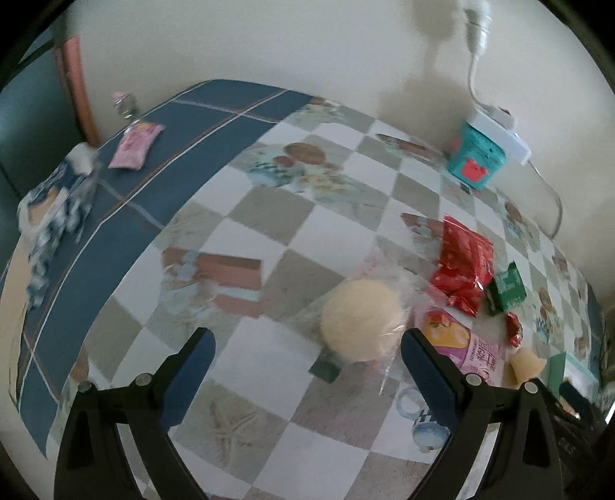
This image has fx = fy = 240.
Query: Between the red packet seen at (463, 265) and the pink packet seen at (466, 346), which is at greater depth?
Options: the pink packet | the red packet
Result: the red packet
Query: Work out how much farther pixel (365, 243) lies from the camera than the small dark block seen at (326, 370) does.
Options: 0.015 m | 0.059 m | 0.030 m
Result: 0.059 m
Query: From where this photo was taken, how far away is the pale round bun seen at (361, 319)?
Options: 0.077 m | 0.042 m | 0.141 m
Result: 0.141 m
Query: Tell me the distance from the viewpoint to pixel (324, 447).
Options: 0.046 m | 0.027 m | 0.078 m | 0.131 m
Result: 0.131 m
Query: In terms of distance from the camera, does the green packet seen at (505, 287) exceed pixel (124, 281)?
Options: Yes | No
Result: Yes
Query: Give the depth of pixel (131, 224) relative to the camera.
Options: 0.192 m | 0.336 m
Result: 0.192 m
